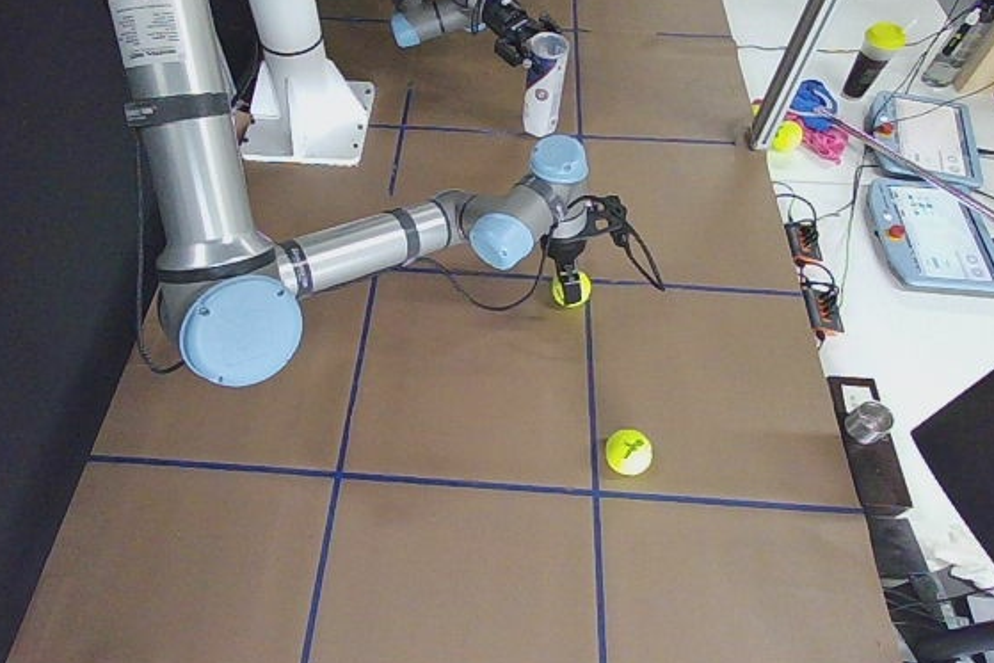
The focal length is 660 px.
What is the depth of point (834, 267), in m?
1.37
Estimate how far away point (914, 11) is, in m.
1.94
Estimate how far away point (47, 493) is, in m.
1.09
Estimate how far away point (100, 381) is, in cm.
121.4
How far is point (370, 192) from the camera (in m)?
1.36
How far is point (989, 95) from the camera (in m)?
1.71
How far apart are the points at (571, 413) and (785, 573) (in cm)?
37.5
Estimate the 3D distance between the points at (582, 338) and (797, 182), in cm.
75.1
